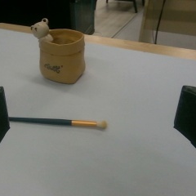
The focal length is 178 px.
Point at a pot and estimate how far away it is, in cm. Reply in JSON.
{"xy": [62, 57], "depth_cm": 28.8}
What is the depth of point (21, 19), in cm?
150.2
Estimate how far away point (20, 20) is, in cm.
151.2
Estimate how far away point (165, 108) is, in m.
0.261
